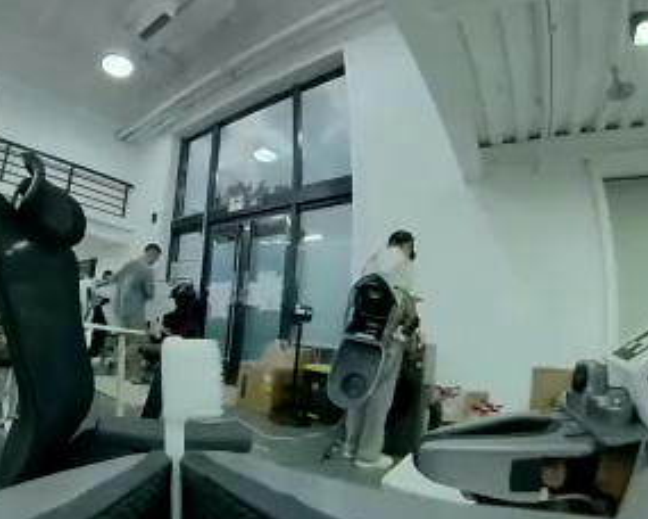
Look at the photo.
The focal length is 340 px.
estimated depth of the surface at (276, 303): 14 ft
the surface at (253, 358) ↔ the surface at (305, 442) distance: 6 ft
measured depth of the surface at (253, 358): 14 ft
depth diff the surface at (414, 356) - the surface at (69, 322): 6 ft
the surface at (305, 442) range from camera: 8 ft
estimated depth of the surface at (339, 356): 7 ft
